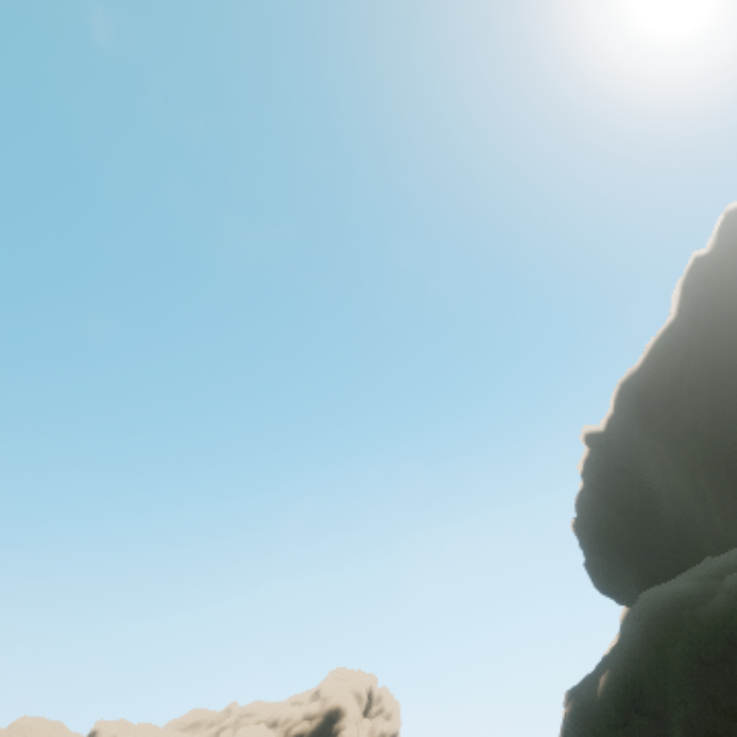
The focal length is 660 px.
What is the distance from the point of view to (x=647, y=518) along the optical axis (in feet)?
156

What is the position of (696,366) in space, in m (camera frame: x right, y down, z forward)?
(21.20, -0.13, 39.71)

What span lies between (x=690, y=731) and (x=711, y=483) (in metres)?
20.3

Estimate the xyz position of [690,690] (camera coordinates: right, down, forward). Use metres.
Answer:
(11.50, 11.44, 22.26)

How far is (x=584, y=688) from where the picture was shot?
27.2 metres

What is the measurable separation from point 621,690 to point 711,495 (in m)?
18.8

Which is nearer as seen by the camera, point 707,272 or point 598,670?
point 598,670

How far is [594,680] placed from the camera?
90.1ft

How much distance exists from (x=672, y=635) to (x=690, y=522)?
71.1 feet

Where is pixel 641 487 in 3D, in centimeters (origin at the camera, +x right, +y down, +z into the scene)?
(2121, 918, 4846)

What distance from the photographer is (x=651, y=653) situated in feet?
80.9

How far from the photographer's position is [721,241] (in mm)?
41164

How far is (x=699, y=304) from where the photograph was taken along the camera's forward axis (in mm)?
41637

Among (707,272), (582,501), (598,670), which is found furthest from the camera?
(582,501)

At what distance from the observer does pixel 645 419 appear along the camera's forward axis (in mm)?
43538

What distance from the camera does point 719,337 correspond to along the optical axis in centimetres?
3815

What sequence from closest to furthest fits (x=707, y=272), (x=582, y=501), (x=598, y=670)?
(x=598, y=670)
(x=707, y=272)
(x=582, y=501)

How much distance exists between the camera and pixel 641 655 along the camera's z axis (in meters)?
24.8

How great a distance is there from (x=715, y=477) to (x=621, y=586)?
2038cm

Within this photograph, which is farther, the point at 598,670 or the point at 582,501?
the point at 582,501

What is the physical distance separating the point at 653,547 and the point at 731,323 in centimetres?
1834

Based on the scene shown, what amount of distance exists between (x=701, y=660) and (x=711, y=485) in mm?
18390
